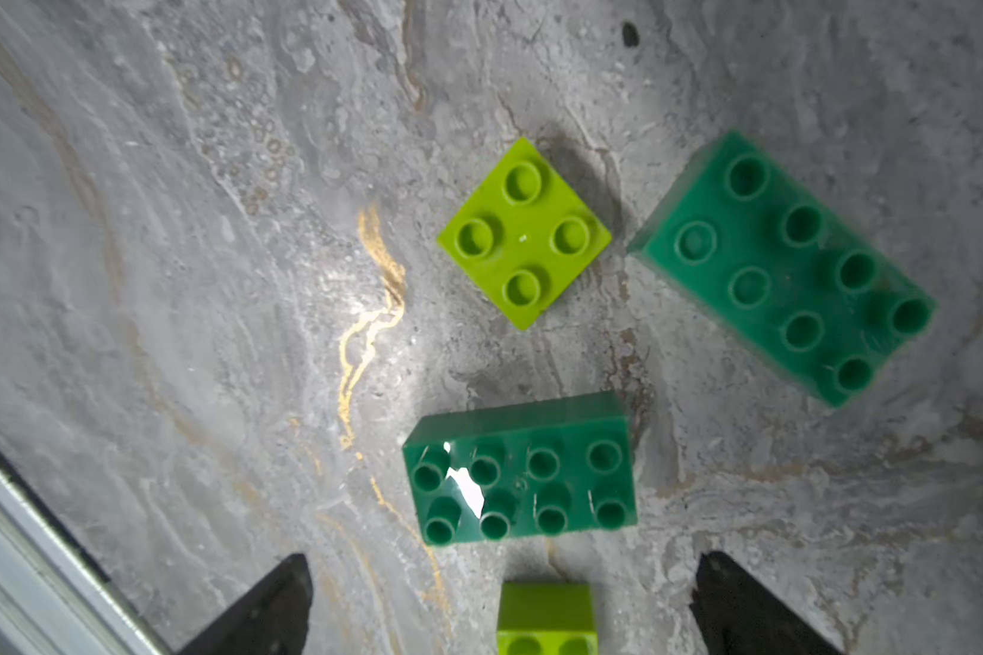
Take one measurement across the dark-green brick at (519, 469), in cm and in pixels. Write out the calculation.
Physical size: about 5.9 cm
Edge pixels: (409, 480), (632, 459)
Size in pixels = sqrt((632 - 409)^2 + (480 - 459)^2) = 224 px
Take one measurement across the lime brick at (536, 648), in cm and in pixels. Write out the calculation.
Physical size: about 3.0 cm
Edge pixels: (498, 648), (597, 648)
Size in pixels = 597 - 498 = 99 px
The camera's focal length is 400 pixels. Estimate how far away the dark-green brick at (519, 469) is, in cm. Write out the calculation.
Distance from the camera = focal length * physical size / size in pixels = 400 * 5.9 / 224 = 10.5 cm
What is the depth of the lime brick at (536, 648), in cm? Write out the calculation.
Distance from the camera = focal length * physical size / size in pixels = 400 * 3.0 / 99 = 12.1 cm
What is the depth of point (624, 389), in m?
0.121
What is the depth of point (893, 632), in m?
0.134
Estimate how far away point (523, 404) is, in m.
0.123
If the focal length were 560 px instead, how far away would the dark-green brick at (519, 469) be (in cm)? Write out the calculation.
Distance from the camera = focal length * physical size / size in pixels = 560 * 5.9 / 224 = 14.8 cm
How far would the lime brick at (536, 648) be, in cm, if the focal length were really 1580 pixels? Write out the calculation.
Distance from the camera = focal length * physical size / size in pixels = 1580 * 3.0 / 99 = 47.9 cm
